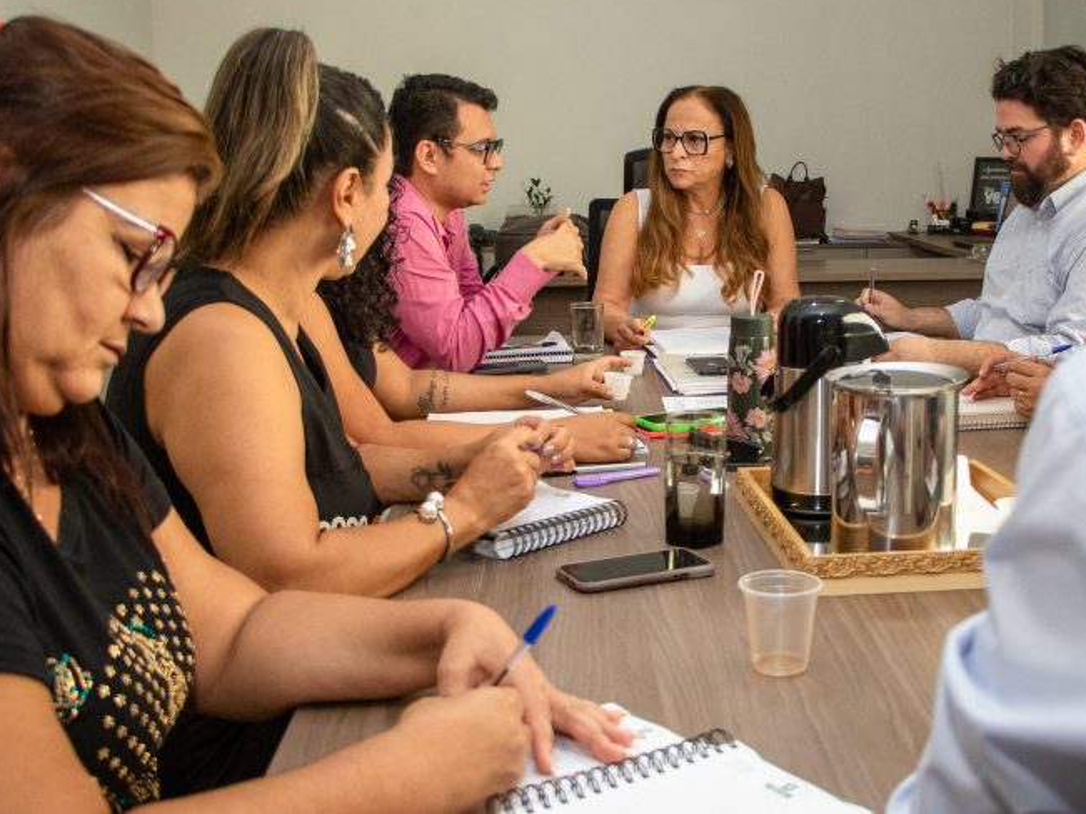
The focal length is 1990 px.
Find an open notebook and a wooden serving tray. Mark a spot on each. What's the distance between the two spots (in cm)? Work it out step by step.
Open notebook: pixel (539, 521), depth ≈ 196.7 cm
Wooden serving tray: pixel (869, 562), depth ≈ 181.4 cm
Gap across the image ≈ 31.7 cm
Depth gap = 196.7 - 181.4 = 15.3 cm
Total distance = sqrt(gap across the image^2 + depth gap^2) = sqrt(31.7^2 + 15.3^2) = 35.2 cm
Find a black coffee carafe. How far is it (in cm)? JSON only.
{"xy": [809, 394], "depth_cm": 197.4}
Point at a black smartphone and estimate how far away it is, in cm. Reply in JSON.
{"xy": [634, 569], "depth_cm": 185.0}
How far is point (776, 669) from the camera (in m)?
1.642
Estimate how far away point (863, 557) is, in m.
1.812
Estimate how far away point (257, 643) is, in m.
1.676
